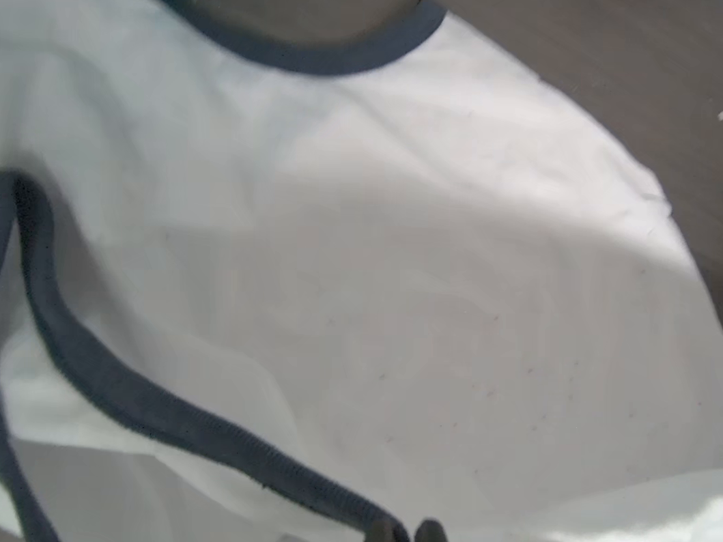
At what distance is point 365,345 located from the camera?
273 millimetres

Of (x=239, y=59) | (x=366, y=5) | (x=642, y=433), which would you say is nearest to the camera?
(x=239, y=59)

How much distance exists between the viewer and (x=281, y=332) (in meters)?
0.257

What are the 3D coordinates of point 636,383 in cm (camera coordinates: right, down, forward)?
(21.5, 8.3, 34.0)

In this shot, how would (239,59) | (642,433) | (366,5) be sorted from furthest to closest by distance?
(642,433) → (366,5) → (239,59)

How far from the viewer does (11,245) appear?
0.720ft

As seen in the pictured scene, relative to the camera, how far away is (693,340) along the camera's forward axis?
369 mm

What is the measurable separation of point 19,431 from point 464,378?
23.2 centimetres

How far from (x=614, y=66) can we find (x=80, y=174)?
1.268 ft

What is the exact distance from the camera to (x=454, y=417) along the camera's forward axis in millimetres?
284

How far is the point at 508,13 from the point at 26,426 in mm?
374

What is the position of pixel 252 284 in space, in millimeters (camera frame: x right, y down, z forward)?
(-58, 8, 256)

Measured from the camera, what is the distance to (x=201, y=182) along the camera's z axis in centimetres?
25.2

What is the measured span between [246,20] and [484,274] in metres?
0.203

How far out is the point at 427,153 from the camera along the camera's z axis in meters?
0.302

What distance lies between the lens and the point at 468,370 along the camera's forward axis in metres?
0.292

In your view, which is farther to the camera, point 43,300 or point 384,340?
point 384,340

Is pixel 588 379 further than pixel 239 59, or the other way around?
pixel 588 379

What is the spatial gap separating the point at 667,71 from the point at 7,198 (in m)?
0.480

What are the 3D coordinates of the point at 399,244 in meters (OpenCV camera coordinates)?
(0.025, -0.015, 0.288)

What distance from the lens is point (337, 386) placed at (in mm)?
264

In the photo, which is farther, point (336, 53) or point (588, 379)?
point (588, 379)

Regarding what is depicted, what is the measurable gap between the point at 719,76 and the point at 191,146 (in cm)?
46.9
